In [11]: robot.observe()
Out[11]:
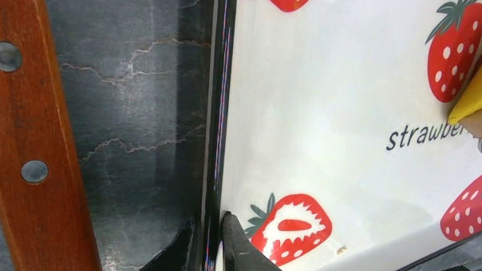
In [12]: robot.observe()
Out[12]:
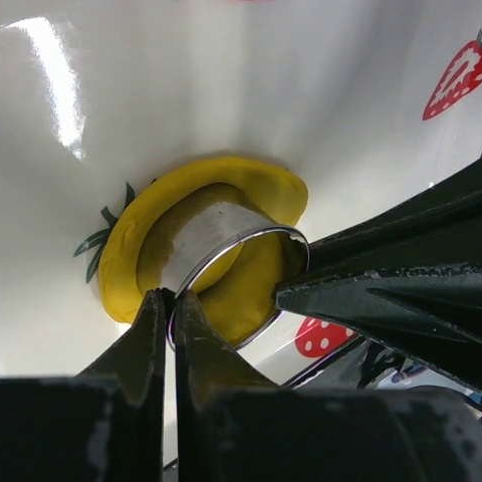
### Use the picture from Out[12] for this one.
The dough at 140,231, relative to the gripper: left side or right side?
Pretty sure it's left.

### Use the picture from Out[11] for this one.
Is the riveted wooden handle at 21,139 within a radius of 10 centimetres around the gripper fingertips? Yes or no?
yes

